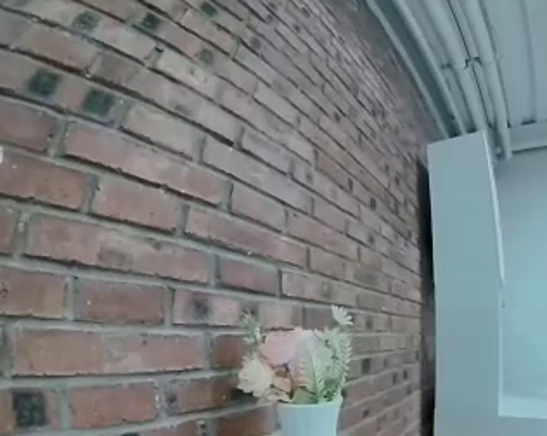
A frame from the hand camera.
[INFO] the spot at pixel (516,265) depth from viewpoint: 54.3 in.
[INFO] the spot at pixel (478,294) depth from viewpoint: 26.7 in.
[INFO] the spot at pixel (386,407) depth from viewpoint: 21.7 in.
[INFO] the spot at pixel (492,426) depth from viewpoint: 17.7 in.
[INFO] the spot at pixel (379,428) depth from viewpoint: 19.9 in.
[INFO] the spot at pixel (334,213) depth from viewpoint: 24.0 in.
